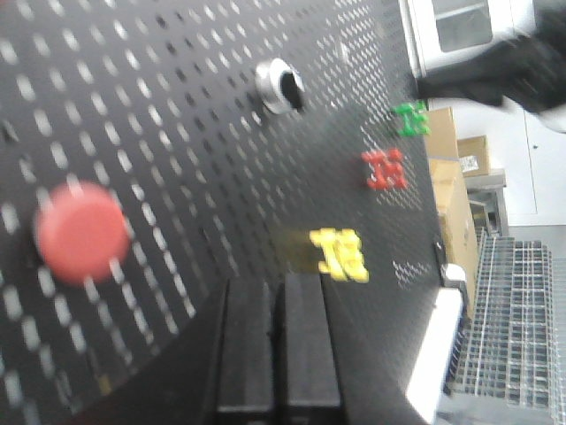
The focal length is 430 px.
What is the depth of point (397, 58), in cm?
64.8
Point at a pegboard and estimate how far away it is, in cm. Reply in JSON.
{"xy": [128, 96], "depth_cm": 22.8}
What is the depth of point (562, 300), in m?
1.597
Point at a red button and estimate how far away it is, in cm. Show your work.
Position in the image: (81, 229)
Edge pixels: (37, 241), (124, 225)
Size in pixels = √((124 - 37)² + (241 - 225)²) = 88 px
Physical size ≈ 3.7 cm
Distance = focal length × physical size / size in pixels = 430 × 3.7 / 88 = 18.1 cm
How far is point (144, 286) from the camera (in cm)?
23.3
